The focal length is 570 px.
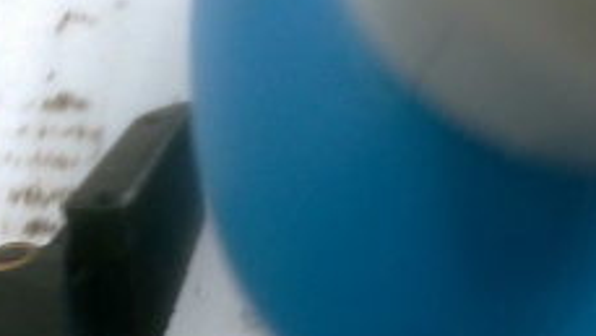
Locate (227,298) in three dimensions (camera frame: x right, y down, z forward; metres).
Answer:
(-0.024, 0.045, 0.200)

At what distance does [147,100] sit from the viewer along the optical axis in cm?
21.0

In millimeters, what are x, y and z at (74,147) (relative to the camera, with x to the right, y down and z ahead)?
(-81, -8, 206)

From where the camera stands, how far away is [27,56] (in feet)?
0.691

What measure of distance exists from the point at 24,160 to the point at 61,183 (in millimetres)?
16

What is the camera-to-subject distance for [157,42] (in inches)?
8.43

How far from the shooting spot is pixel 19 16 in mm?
213

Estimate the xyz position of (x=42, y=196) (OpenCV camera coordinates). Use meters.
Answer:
(-0.090, 0.010, 0.203)

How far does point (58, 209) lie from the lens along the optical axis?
20.2cm

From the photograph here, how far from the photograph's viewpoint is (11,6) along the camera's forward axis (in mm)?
214

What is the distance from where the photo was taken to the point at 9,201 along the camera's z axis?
7.94 inches

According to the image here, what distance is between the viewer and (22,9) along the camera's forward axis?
0.214m

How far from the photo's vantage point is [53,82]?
0.688 ft
